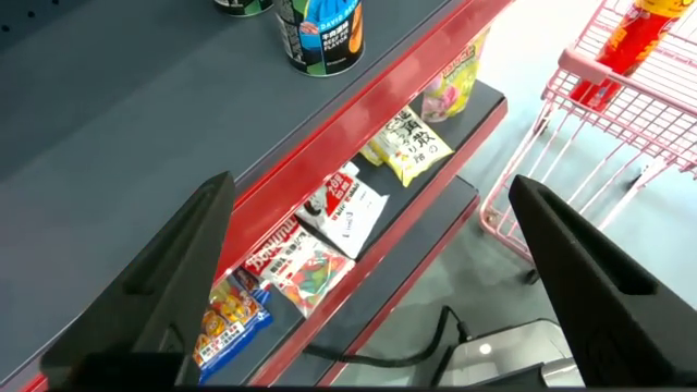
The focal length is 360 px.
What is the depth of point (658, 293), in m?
0.078
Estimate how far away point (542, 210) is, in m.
0.104
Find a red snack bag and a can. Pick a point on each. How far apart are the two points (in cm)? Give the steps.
Red snack bag: pixel (647, 22), depth ≈ 52.7 cm
Can: pixel (320, 23), depth ≈ 24.1 cm
Gap in the image plane ≈ 48.2 cm
Depth gap = 52.7 - 24.1 = 28.6 cm
Distance = sqrt(gap in the image plane^2 + depth gap^2) = sqrt(48.2^2 + 28.6^2) = 56.0 cm
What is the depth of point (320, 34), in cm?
24.9
